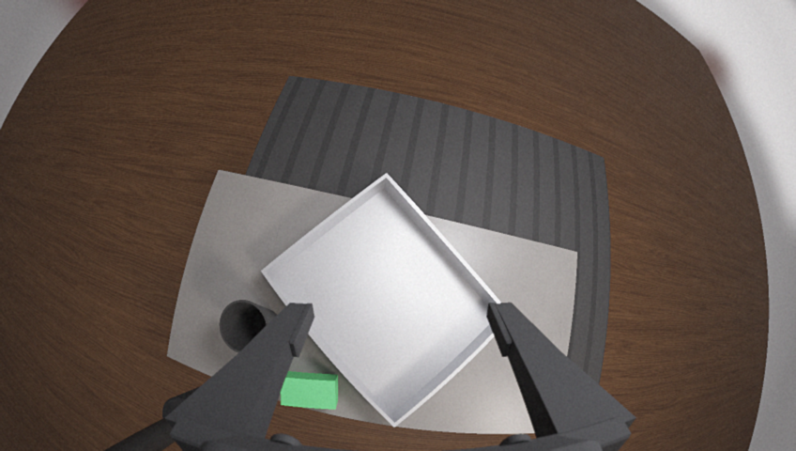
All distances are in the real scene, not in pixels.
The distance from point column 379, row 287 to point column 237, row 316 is 21.7 cm.
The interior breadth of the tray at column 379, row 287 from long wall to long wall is 22.9 cm.
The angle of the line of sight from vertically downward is 17°.
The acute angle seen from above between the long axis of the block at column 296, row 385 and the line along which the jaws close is 0°.
